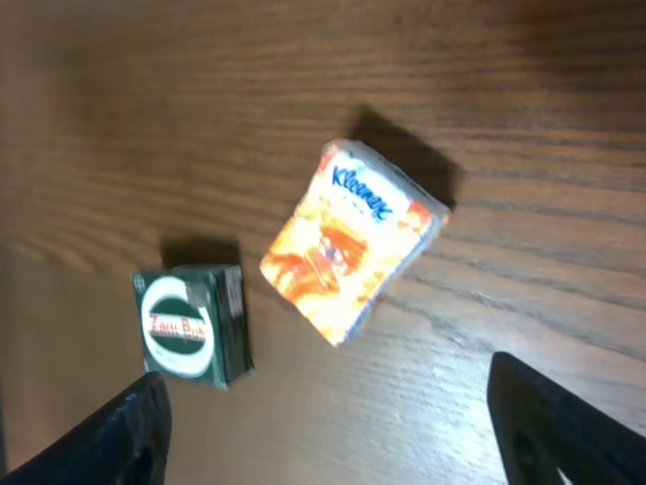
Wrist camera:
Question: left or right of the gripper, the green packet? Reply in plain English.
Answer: Pretty sure it's left.

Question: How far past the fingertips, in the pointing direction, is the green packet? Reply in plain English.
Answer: 12.9 cm or so.

